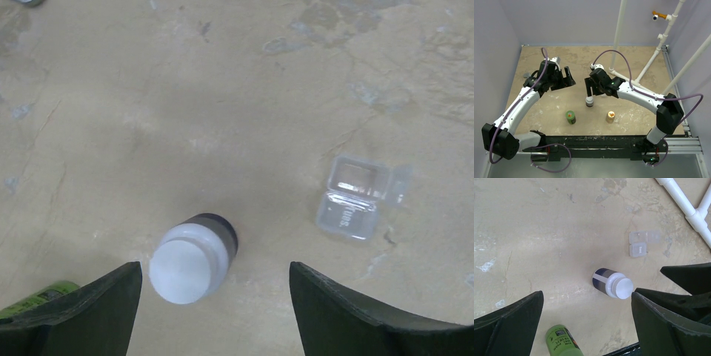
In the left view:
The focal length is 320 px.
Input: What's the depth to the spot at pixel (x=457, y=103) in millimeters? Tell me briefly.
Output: Estimated at 251 mm.
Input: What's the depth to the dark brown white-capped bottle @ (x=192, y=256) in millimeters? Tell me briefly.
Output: Estimated at 187 mm.
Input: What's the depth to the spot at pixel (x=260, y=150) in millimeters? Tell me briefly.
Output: Estimated at 269 mm.
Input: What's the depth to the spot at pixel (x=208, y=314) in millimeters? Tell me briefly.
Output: Estimated at 276 mm.
